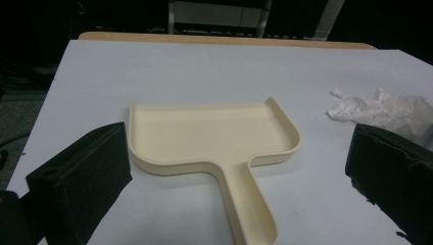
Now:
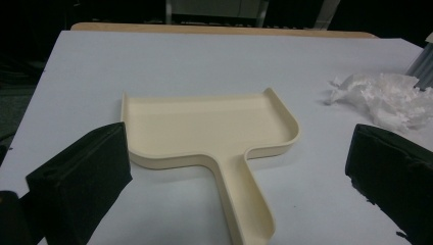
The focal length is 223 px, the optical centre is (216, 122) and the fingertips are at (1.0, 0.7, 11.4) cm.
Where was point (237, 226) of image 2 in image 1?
[241, 230]
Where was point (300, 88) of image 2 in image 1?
[301, 98]
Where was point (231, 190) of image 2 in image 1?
[235, 195]
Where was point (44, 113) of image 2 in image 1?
[55, 120]
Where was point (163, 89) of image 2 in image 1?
[169, 97]
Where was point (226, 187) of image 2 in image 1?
[230, 192]
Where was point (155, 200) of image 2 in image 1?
[161, 205]
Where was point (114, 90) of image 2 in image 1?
[122, 98]
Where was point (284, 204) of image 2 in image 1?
[286, 211]
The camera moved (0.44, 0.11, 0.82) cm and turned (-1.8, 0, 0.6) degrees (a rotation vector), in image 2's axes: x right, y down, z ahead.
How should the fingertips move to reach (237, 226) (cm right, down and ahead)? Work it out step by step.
In image 1: (241, 230)
Lens distortion: small
With the camera's turn undone = (241, 230) rotated by (1.8, 0, -0.6) degrees = (242, 221)
Shift in x = 242 - 237 = 5 px, too small to triangulate
Depth by eye ≈ 14.6 cm
Right of the camera = (x - centre x) * depth / focal length = (237 - 216) * 14.6 / 223 = 1.4 cm
Down from the camera = (y - centre y) * depth / focal length = (226 - 122) * 14.6 / 223 = 6.8 cm
From the fingertips = (right, down, depth) - fingertips = (1.4, 6.8, 14.6) - (1.0, 0.7, 11.4) = (0.4, 6.1, 3.2) cm
Between the fingers? no
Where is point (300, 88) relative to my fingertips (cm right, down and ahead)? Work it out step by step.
In image 1: (301, 98)
Lens distortion: small
With the camera's turn undone = (301, 98) rotated by (1.8, 0, -0.6) degrees = (301, 90)
Shift in y = 90 - 88 = 2 px, too small to triangulate
Depth by eye ≈ 32.1 cm
Right of the camera ≈ 12.2 cm
Down from the camera ≈ -5.0 cm
From the fingertips = (right, down, depth) - fingertips = (12.2, -5.0, 32.1) - (1.0, 0.7, 11.4) = (11.2, -5.7, 20.7) cm
Between the fingers? no
